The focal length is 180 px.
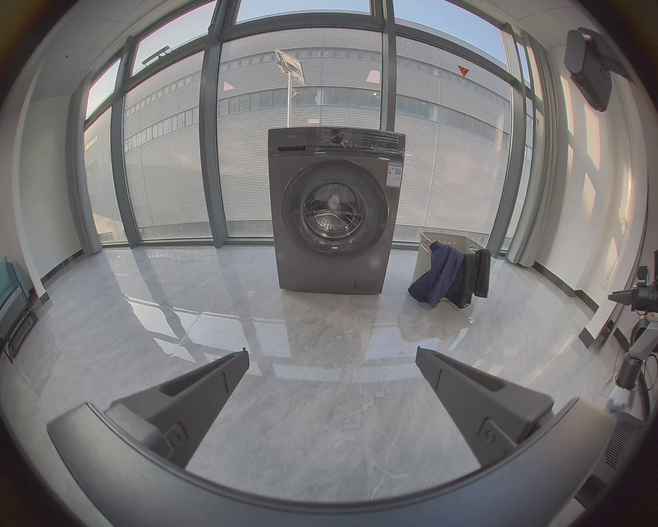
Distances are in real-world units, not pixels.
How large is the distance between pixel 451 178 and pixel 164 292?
8.169 ft

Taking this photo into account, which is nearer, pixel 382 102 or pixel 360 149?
pixel 360 149

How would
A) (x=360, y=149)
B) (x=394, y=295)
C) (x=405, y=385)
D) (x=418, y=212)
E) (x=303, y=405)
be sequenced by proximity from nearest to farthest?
(x=303, y=405), (x=405, y=385), (x=360, y=149), (x=394, y=295), (x=418, y=212)

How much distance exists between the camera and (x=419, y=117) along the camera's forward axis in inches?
44.59

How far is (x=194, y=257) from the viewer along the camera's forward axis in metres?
1.387

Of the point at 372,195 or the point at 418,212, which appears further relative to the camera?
the point at 418,212

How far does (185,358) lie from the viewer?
569 millimetres

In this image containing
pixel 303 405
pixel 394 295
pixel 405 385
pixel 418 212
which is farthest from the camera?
pixel 418 212

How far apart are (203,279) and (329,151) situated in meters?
1.131

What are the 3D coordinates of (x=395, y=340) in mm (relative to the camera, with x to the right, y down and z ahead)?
(301, 344, 727)

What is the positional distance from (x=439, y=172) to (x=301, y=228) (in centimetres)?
141.8

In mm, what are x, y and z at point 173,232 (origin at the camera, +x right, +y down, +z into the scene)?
(-1737, -340, 1602)

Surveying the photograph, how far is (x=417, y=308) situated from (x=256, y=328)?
33.08 inches

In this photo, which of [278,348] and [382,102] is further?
[382,102]

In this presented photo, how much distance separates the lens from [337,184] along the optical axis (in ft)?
2.412

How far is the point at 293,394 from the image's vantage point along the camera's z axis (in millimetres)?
516

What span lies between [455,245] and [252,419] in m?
1.377

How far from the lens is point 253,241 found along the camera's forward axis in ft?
5.284

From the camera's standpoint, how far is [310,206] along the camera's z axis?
31.04 inches

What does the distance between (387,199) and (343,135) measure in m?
0.329

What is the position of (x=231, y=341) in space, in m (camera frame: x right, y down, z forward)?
(-0.425, 0.343, 0.688)

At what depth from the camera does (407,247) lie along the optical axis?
1.621m

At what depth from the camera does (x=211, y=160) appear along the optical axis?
48.61 inches
